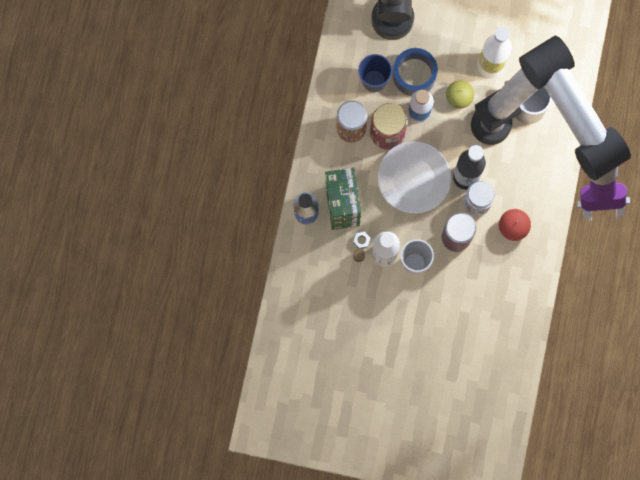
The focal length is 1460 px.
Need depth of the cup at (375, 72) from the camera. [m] 3.28 meters
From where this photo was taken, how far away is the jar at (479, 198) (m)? 3.13 meters
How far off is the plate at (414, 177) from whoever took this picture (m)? 3.24 meters
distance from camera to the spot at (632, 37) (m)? 4.16 meters
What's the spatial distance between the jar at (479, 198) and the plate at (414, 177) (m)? 0.18 meters
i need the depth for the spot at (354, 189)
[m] 3.08 meters
